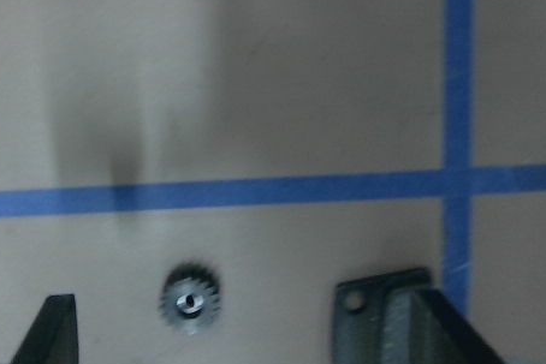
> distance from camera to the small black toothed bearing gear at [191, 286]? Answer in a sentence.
Looking through the camera, the small black toothed bearing gear at [191, 286] is about 20.9 cm away.
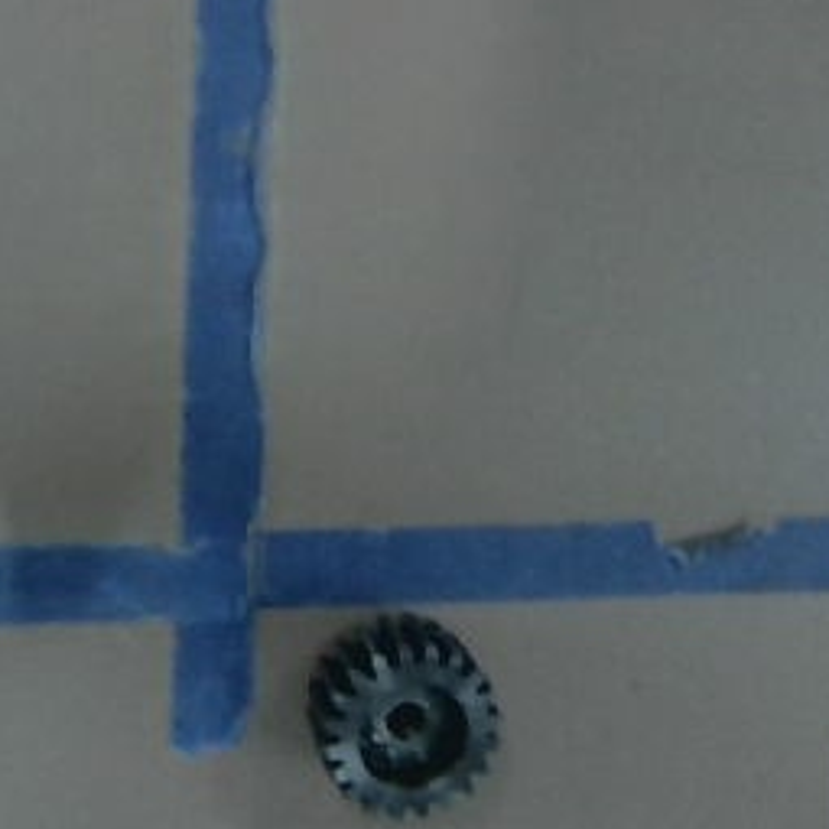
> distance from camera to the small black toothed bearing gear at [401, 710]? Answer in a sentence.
Looking through the camera, the small black toothed bearing gear at [401, 710] is about 16.3 cm away.
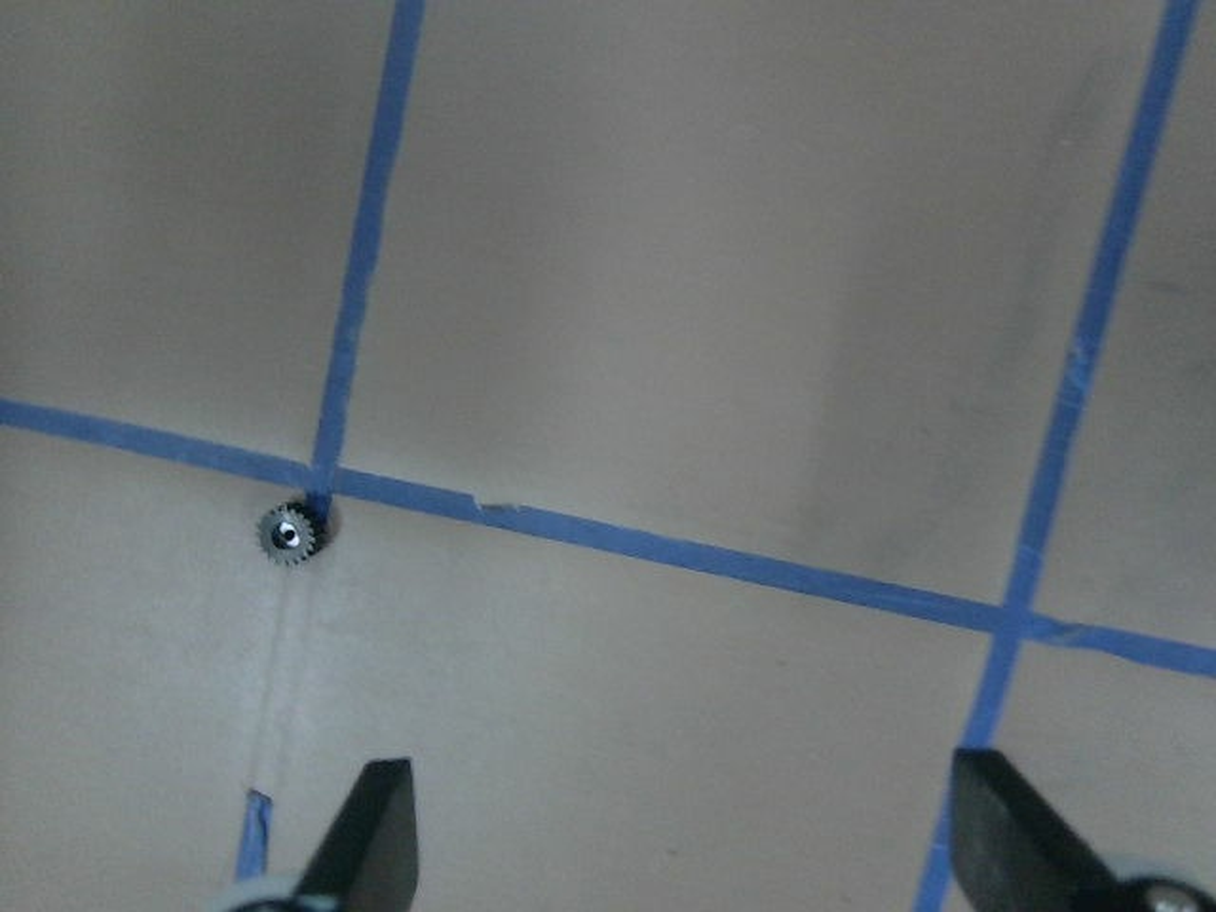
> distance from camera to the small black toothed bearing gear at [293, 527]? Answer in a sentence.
Looking through the camera, the small black toothed bearing gear at [293, 527] is about 30.9 cm away.
